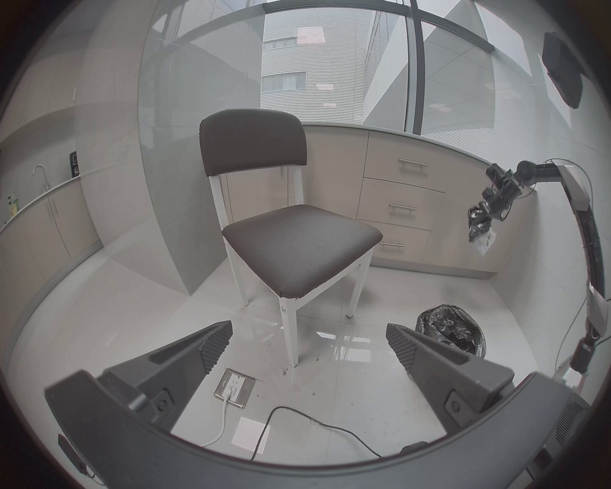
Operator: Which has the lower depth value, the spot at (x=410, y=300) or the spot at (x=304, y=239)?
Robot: spot at (x=304, y=239)
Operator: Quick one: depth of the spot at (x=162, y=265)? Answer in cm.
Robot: 66.3
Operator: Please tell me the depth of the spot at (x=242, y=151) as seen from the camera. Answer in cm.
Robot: 44.0
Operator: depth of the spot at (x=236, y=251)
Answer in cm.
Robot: 40.5
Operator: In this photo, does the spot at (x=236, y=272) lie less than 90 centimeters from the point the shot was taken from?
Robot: Yes
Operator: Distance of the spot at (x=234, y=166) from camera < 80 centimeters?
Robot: Yes
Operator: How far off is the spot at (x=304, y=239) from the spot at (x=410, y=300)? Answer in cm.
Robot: 76.7
